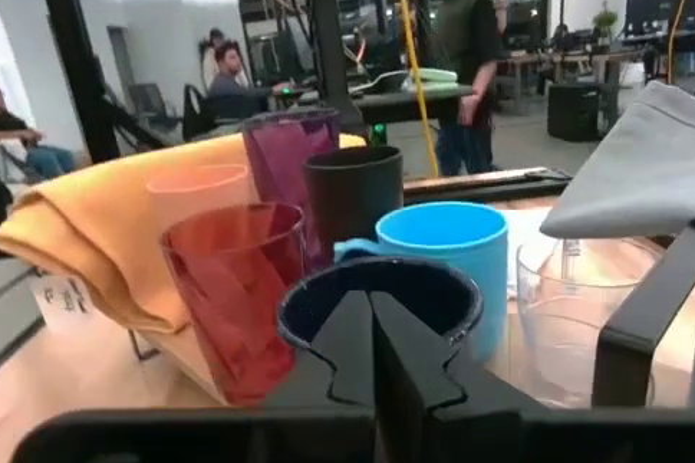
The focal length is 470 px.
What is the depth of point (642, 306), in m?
0.118
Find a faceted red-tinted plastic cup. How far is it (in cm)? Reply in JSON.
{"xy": [214, 268], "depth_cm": 25.9}
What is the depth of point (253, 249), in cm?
26.1
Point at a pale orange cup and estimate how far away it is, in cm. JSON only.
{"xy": [196, 190], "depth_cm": 32.6}
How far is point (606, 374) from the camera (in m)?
0.112
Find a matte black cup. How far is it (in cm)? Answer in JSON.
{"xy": [355, 184], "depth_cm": 33.4}
